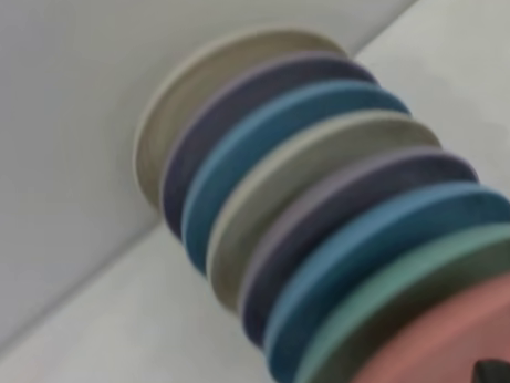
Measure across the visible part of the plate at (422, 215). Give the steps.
Actual size ≈ 16.0 cm
Opposite edges: (265, 345), (479, 186)
Apparent size = √((479 - 265)² + (345 - 186)²) = 267 px
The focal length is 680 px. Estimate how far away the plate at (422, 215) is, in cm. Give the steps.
Depth = focal length × actual size / apparent size = 680 × 16.0 / 267 = 40.7 cm
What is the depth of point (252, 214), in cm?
43.0
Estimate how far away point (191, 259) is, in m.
0.471
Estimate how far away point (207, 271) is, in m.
0.451
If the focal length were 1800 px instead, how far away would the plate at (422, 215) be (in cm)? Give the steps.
Depth = focal length × actual size / apparent size = 1800 × 16.0 / 267 = 107.9 cm
